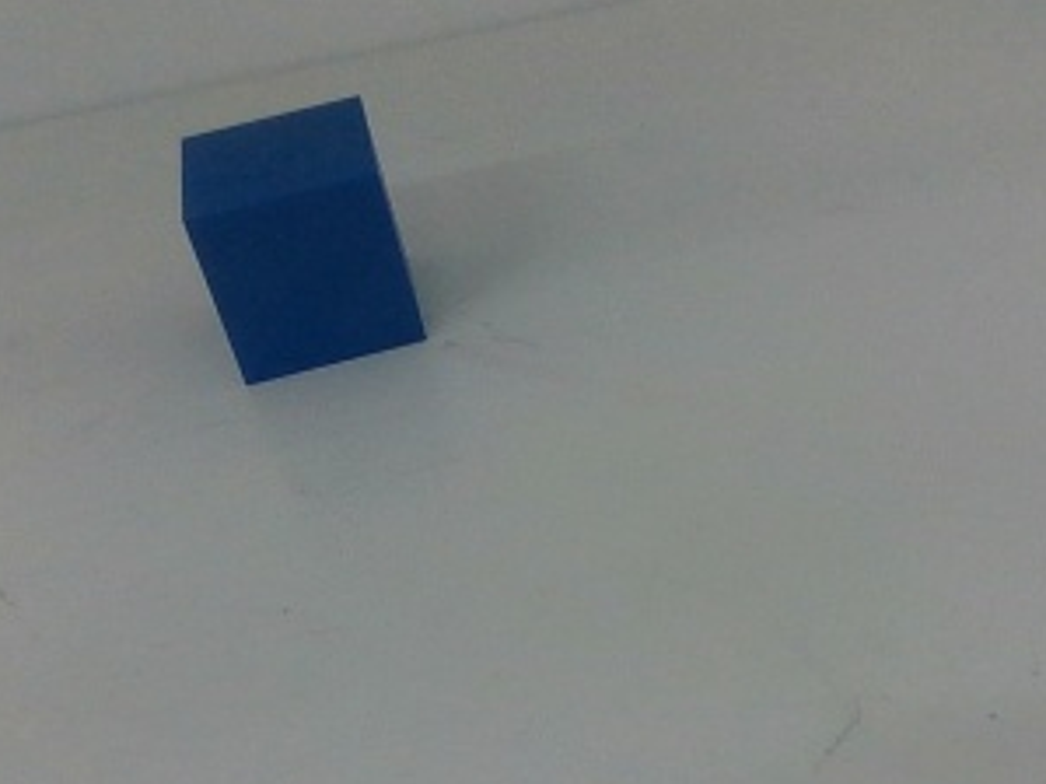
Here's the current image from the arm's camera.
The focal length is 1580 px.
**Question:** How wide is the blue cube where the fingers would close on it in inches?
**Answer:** 2.0 inches.

